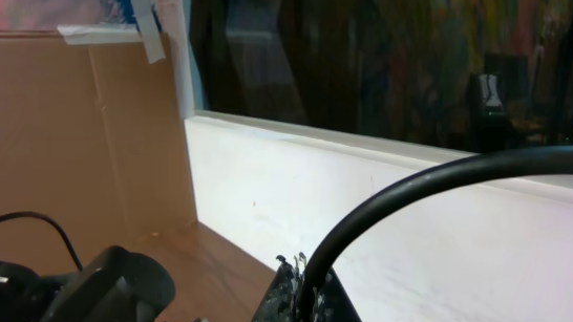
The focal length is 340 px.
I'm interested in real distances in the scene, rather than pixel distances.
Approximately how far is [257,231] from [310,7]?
577 mm

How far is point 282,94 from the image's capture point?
0.900 meters

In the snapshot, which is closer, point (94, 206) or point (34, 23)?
point (34, 23)

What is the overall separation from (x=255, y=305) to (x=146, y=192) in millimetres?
530

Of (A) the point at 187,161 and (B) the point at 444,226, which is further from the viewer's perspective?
(A) the point at 187,161

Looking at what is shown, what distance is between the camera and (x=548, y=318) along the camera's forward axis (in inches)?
16.27

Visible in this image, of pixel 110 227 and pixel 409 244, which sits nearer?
pixel 409 244

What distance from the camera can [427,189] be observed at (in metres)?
0.071

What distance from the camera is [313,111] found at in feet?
2.758

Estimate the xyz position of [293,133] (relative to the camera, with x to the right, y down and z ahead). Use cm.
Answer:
(1.6, -5.9, 74.5)

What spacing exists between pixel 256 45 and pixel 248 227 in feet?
1.637

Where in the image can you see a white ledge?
[406, 242]

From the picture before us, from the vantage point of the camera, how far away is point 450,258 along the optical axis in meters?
0.502

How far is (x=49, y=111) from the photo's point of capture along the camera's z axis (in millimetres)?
883

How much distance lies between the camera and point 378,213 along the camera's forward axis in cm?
7.7

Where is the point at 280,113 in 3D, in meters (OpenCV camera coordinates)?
(-0.014, -0.126, 0.914)

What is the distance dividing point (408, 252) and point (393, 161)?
155 millimetres

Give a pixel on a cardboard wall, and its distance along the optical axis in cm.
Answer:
(70, 128), 91.5 cm

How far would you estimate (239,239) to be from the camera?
3.248 feet
